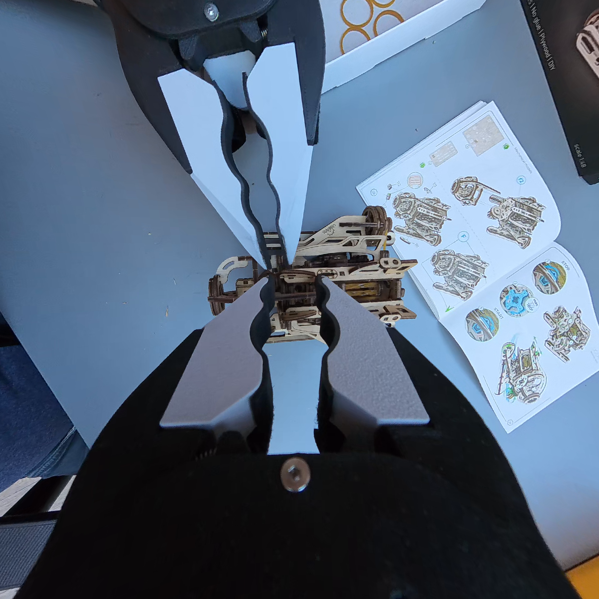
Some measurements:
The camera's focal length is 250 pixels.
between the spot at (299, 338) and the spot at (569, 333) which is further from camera the spot at (569, 333)
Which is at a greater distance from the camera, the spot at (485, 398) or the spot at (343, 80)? the spot at (485, 398)
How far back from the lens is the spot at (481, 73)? 232 millimeters
